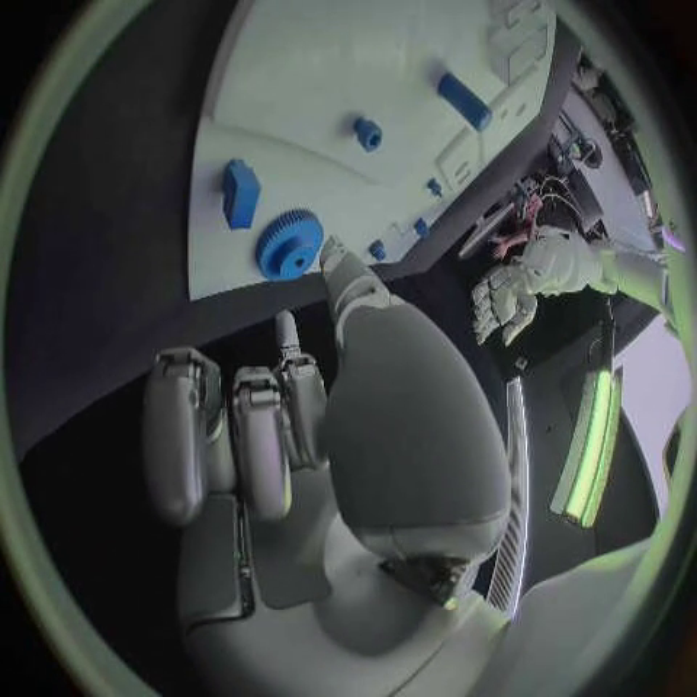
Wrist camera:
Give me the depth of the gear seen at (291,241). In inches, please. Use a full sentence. The estimated depth of the gear seen at (291,241) from the camera is 5.5 inches.
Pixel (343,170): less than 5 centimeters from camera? No
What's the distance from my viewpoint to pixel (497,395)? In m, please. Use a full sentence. The depth of pixel (497,395) is 1.559 meters.
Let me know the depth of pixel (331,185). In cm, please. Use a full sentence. The depth of pixel (331,185) is 13.2 centimeters.
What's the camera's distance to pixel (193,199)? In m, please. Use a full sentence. The range from the camera to pixel (193,199) is 0.076 meters.
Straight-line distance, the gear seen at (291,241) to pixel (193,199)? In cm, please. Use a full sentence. The 3D distance between the gear seen at (291,241) and pixel (193,199) comes to 7.5 centimeters.
